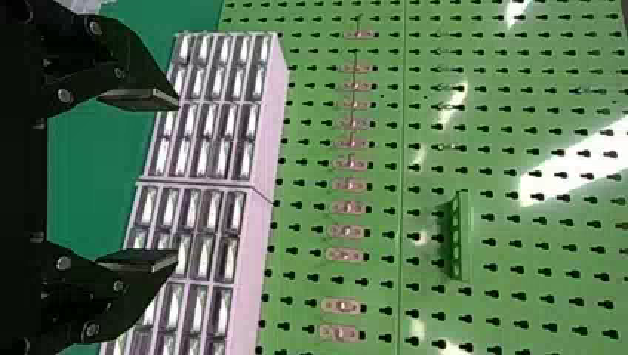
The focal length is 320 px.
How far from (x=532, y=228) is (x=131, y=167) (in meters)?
0.784

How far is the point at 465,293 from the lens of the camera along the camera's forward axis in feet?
2.095

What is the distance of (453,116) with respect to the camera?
0.724 metres

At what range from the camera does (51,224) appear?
431 mm

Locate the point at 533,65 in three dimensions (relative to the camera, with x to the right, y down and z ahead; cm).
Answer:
(50.8, -26.7, 73.6)

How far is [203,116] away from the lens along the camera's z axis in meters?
0.619

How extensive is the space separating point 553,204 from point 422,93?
1.180ft

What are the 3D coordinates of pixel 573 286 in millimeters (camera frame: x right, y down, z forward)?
(493, 202, 603)

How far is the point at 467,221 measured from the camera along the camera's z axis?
1.928 ft

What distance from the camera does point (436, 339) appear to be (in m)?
0.603

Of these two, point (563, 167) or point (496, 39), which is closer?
point (563, 167)

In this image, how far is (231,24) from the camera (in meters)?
0.869

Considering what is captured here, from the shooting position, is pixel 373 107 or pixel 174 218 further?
pixel 373 107

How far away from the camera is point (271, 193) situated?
0.695 meters

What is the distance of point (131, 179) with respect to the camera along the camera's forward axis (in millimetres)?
578

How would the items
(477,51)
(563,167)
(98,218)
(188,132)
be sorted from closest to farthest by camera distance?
1. (98,218)
2. (188,132)
3. (563,167)
4. (477,51)

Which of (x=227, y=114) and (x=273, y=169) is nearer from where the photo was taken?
(x=227, y=114)

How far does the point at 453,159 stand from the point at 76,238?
2.327ft

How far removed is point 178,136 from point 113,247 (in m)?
0.227

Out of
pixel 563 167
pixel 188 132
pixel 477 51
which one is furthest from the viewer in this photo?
pixel 477 51

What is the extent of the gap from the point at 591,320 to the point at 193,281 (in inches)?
28.42

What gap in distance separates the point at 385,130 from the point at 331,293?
14.84 inches

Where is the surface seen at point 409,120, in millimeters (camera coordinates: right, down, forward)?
(216, -138, 733)
